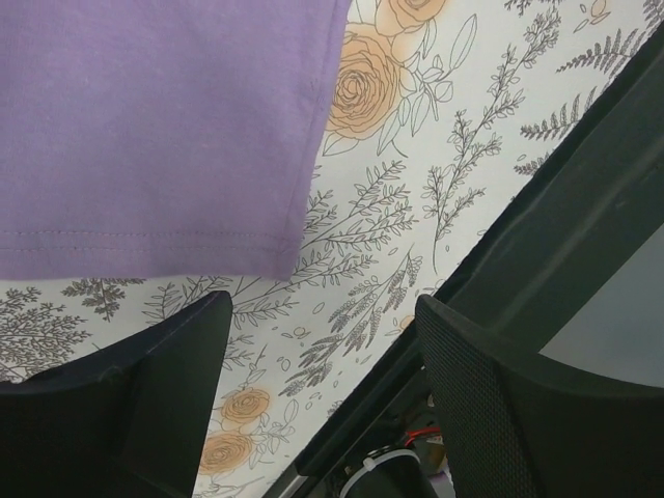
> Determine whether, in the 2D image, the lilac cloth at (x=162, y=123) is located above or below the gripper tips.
above
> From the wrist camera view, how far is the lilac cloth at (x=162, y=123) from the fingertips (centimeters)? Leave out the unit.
8.3
